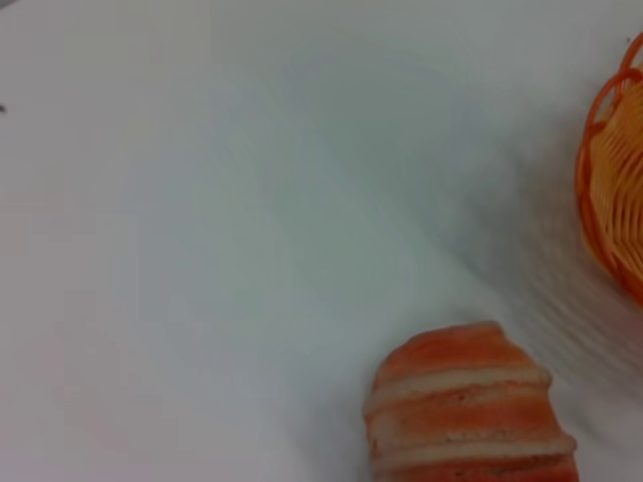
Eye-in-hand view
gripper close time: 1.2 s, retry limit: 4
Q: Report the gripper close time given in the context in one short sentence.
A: The gripper close time is 1.2 s.
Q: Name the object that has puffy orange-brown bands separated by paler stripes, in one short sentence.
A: It looks like a piece of bread, such as a croissant or pastry.
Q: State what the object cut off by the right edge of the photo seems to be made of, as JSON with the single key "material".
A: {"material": "wicker or a similar woven material"}
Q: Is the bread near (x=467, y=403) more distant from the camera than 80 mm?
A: yes
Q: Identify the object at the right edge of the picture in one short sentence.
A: It is a woven basket.
